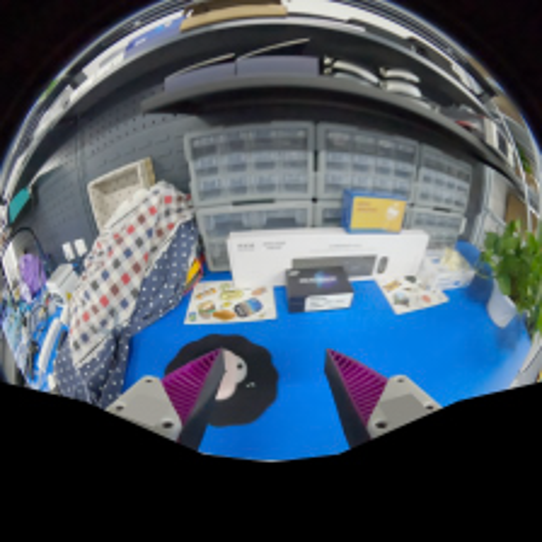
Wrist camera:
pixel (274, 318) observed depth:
0.459 metres
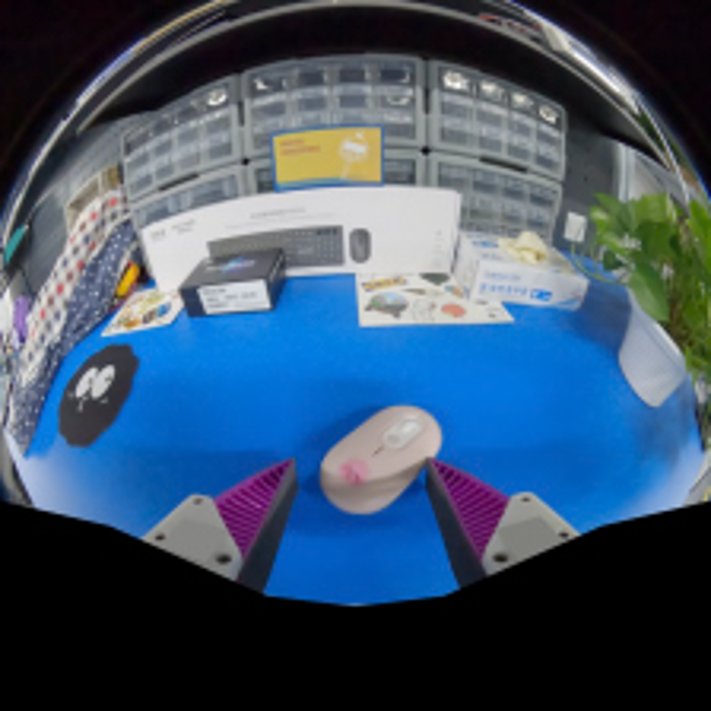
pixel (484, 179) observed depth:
0.363 metres
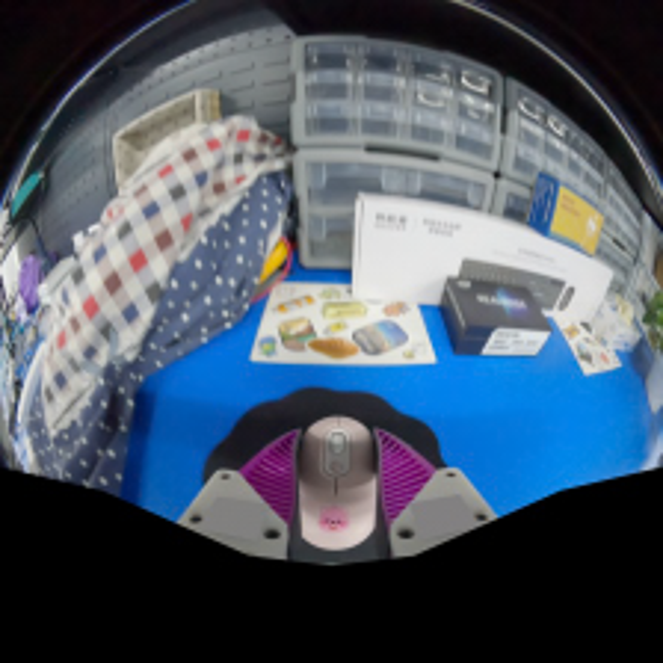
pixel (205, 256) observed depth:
0.259 metres
